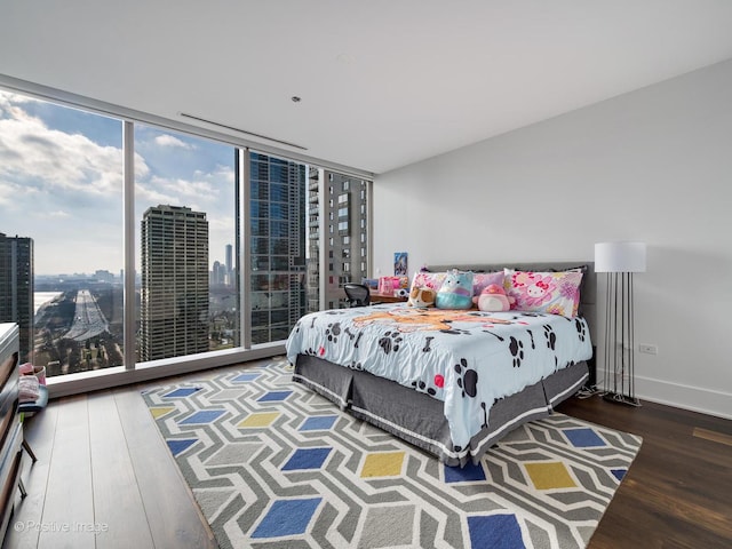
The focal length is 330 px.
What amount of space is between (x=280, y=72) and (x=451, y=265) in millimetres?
2912

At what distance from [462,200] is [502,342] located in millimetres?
2639

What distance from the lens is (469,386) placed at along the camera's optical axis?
1.79 m

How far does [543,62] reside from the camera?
2518mm

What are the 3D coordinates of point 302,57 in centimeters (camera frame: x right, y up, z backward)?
(-47, 162, -247)

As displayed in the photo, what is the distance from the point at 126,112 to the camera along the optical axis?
324 cm

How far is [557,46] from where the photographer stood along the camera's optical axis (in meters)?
2.34

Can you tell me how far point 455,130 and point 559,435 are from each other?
3.15m

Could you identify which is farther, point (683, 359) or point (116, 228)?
point (116, 228)

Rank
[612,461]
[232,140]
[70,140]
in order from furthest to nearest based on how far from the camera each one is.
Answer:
[232,140], [70,140], [612,461]

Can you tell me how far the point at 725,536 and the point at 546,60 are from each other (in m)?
2.93

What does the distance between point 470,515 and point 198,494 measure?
4.28 feet

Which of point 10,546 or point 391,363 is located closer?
point 10,546

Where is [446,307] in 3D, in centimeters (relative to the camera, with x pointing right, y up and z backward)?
(83, -34, -342)

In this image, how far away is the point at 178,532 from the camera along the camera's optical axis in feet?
4.60

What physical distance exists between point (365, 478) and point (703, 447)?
2.12 metres

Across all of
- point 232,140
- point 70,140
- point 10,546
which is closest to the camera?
point 10,546

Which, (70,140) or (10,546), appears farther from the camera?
(70,140)

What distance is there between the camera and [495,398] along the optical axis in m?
1.92

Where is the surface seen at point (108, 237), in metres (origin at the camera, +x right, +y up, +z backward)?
(-2.56, 0.37, -3.29)

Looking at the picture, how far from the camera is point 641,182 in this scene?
289cm

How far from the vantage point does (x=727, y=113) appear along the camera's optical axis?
8.24 feet

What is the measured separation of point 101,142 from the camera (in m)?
3.25
